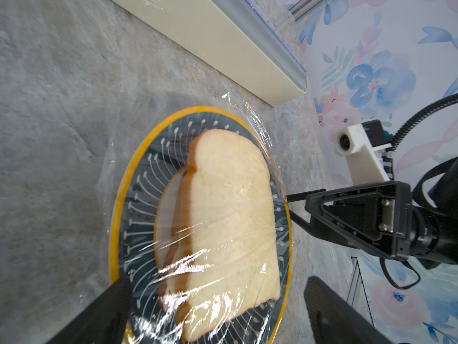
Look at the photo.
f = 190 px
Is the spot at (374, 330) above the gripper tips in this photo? no
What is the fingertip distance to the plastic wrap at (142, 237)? about 4.5 centimetres
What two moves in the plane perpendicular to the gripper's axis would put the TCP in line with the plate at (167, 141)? left by 3.4 centimetres and up by 4.9 centimetres
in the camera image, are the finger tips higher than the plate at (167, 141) no
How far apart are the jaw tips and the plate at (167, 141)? about 8.3 centimetres
